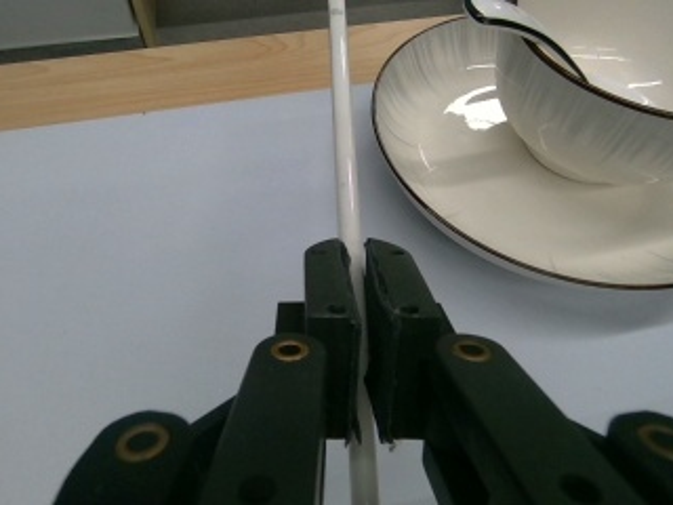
Q: Find the depth of the surface at (388, 377).
A: 8.0 centimetres.
Q: Find the depth of the surface at (568, 238).
A: 21.3 centimetres.
Q: Find the depth of the surface at (186, 179).
A: 22.8 centimetres.
Q: Find the depth of the surface at (606, 232).
A: 21.6 centimetres.
Q: Find the depth of the surface at (301, 171).
A: 23.6 centimetres.
